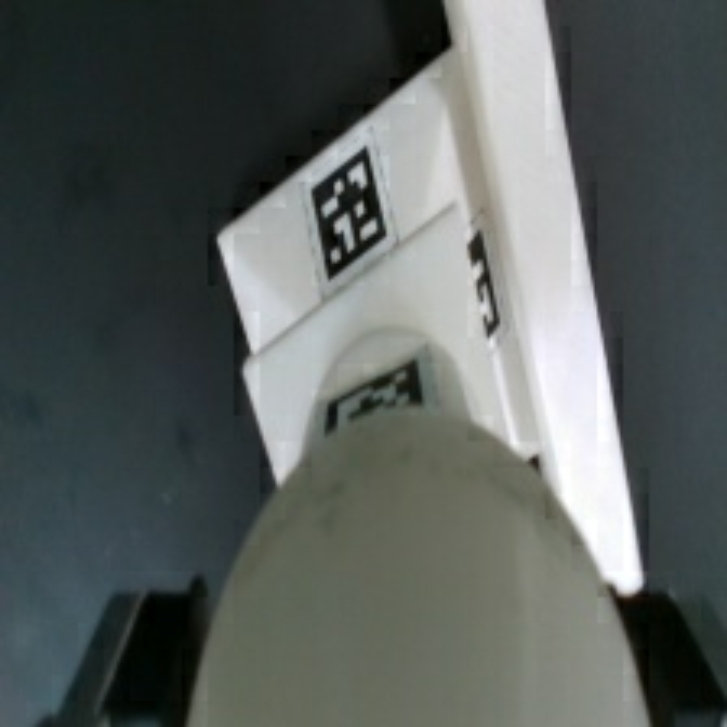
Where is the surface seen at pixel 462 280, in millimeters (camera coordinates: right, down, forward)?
(25, -12, 137)

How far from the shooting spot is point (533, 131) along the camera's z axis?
0.145 m

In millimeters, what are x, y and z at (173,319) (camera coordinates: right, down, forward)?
(-70, -8, 183)

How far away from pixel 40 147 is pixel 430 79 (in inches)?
5.10

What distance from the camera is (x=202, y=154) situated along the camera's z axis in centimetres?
17.4

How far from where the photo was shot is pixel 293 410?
0.155 meters

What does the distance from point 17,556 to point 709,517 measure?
0.886 feet

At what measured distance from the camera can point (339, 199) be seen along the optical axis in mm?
161

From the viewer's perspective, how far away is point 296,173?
162 millimetres

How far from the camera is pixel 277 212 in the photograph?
0.531 ft

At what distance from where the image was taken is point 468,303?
0.136 m

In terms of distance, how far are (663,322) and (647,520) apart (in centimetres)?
4.6

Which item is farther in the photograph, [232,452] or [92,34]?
[232,452]

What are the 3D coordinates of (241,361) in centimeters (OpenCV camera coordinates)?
(-4.6, 0.1, 18.6)

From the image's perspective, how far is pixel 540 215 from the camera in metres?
0.150

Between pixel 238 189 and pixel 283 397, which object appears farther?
pixel 238 189

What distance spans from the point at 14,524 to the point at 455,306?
0.173m

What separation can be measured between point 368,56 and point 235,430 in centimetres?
8.9

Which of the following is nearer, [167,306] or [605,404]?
[605,404]

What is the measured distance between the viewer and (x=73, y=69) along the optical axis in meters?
0.168

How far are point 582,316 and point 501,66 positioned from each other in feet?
0.162
